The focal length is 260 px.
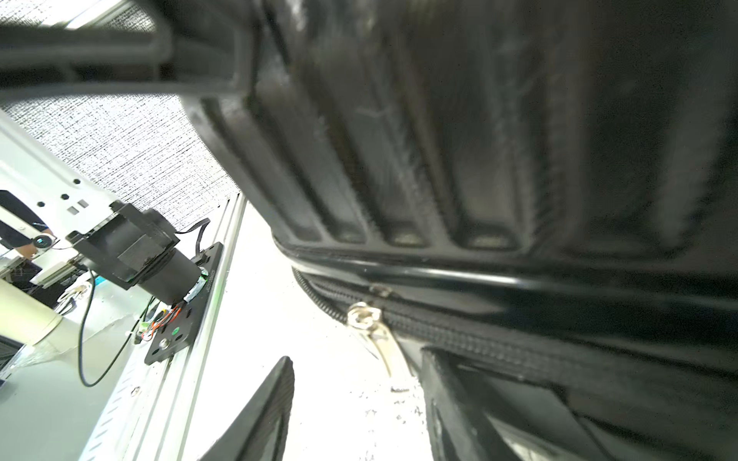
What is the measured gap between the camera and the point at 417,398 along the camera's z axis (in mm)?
170

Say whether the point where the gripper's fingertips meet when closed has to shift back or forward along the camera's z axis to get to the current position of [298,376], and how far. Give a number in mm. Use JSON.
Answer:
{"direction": "forward", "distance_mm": 130}

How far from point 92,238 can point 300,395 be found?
11.84 inches

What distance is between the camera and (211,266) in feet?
1.41

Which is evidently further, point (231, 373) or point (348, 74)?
point (231, 373)

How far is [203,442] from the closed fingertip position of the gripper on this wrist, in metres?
0.23

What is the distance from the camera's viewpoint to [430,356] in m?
0.09

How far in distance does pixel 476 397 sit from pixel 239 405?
23.2 centimetres

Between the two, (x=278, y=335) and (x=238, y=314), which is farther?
(x=238, y=314)

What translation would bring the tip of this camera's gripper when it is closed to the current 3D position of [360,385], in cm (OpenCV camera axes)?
(0.0, 6.3, 9.9)

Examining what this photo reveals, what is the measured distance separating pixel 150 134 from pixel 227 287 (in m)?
0.38

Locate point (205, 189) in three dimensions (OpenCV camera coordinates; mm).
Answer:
(-363, -75, 608)

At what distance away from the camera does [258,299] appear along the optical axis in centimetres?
33.3

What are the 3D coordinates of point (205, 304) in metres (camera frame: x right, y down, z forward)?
(-0.223, 0.108, 0.373)

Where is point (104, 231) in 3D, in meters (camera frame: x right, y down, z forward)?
(-0.306, 0.008, 0.309)

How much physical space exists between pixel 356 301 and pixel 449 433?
5.0 cm

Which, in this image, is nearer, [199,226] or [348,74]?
[348,74]

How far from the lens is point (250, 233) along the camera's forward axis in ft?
1.59

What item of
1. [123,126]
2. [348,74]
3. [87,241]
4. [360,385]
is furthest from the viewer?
[123,126]

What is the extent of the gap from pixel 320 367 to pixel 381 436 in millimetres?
75

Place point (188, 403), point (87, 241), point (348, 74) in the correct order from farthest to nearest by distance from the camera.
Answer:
point (87, 241) > point (188, 403) > point (348, 74)

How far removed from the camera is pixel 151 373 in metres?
0.32

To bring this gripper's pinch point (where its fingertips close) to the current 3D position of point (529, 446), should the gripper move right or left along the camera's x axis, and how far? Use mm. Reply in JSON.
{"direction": "right", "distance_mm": 54}

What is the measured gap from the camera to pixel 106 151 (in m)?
0.52

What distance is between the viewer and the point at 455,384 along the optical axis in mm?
79

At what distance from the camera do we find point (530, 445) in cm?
8.3

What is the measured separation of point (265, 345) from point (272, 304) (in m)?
0.05
